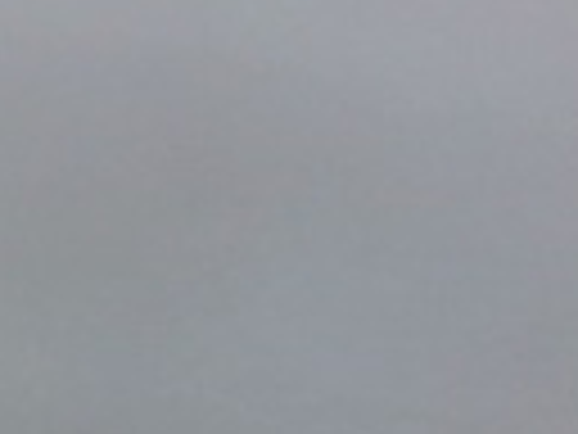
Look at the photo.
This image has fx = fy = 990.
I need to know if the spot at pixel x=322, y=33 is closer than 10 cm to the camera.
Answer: nope
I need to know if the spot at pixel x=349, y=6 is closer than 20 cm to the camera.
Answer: nope
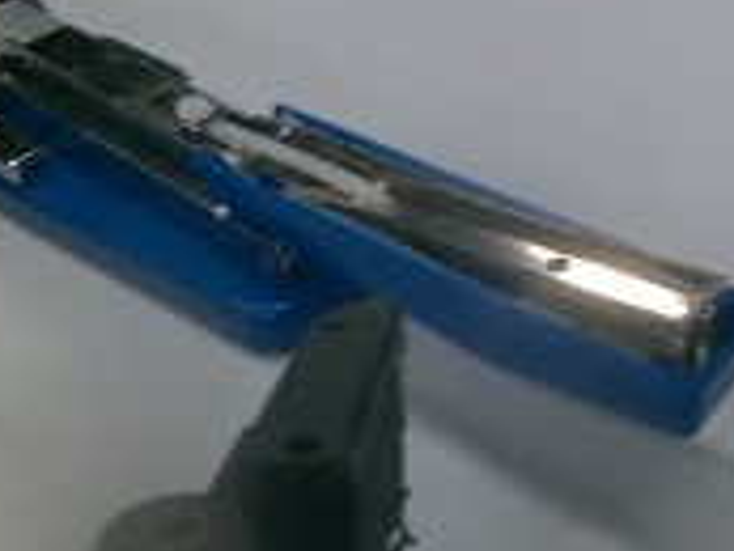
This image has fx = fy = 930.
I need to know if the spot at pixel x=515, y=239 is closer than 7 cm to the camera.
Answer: nope
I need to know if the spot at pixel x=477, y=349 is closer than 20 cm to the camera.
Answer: yep
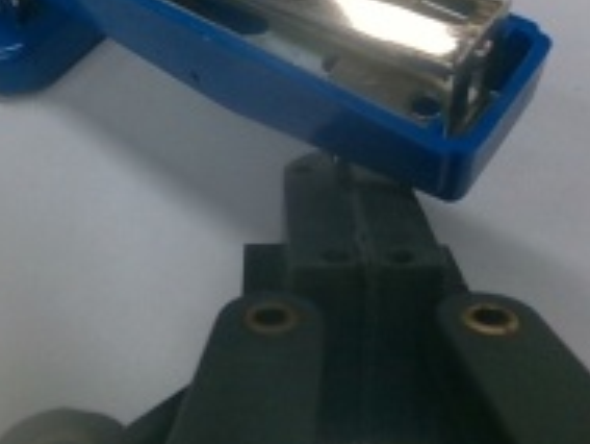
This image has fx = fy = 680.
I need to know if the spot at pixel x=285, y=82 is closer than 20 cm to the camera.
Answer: yep
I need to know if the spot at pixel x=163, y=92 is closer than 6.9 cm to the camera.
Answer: nope
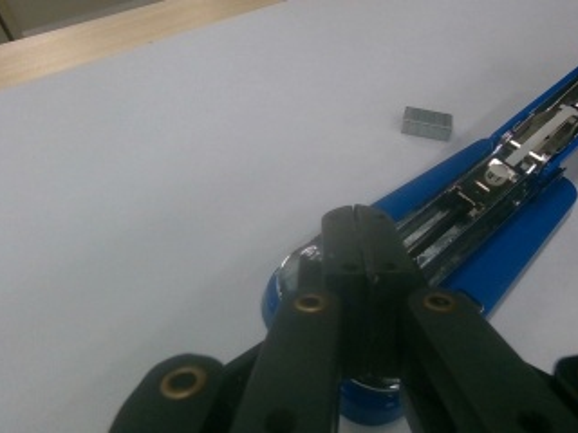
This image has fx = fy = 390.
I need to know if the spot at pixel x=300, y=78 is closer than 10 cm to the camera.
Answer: nope
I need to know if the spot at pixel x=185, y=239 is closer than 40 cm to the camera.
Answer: yep
